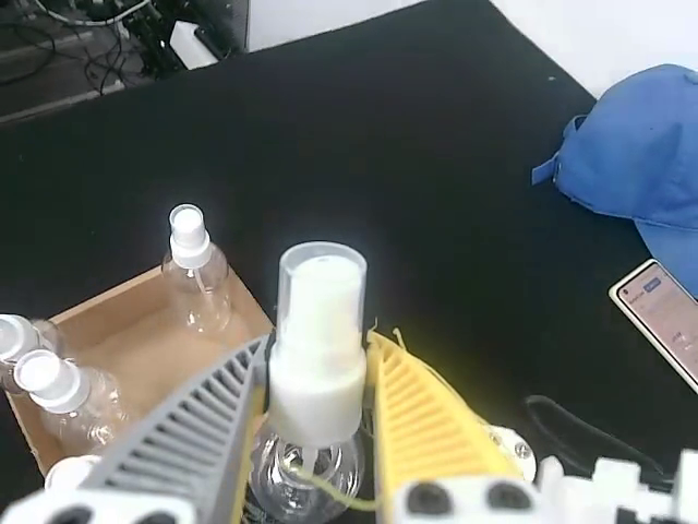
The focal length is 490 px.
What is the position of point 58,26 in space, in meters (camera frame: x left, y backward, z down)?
(0.956, -1.706, -0.784)

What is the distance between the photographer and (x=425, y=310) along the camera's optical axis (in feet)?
1.419

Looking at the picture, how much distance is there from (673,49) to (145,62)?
1.567 meters

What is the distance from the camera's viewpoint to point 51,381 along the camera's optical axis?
225 mm

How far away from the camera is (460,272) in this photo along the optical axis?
458 millimetres

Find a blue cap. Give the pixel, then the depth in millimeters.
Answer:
(633, 152), 461 millimeters

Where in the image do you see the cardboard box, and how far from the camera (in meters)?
(125, 333), 0.388 meters

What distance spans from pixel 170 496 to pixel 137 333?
0.341 m

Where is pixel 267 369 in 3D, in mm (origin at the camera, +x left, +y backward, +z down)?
(17, -120, 28)

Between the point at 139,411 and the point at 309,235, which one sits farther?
the point at 309,235

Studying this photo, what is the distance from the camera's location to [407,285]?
442mm

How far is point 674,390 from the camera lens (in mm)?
433

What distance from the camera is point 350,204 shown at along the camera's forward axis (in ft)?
1.567

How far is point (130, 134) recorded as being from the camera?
1.582ft

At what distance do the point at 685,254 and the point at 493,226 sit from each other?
0.591 feet

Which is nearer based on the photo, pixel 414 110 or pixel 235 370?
pixel 235 370

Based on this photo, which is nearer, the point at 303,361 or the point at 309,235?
the point at 303,361

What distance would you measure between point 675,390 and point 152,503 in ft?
1.613

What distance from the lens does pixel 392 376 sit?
11.4 cm
